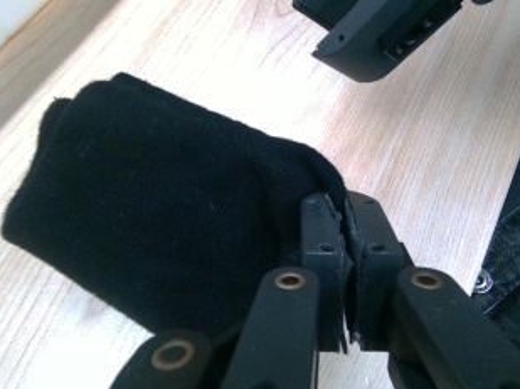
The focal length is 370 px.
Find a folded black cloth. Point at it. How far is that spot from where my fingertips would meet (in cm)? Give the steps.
Where the fingertips would meet: at (330, 226), depth ~ 11.4 cm
Folded black cloth: at (162, 219), depth ~ 9.4 cm
Forward = object depth - fingertip depth = 9.4 - 11.4 = -2.0 cm
Right of the fingertips ~ -4.5 cm
Down from the fingertips ~ -0.3 cm
Total distance = sqrt(forward**2 + right**2 + down**2) = sqrt((-2.0)**2 + (-4.5)**2 + (-0.3)**2) = 4.9 cm
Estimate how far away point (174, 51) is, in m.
0.166
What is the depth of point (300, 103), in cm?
16.6
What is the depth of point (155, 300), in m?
0.098
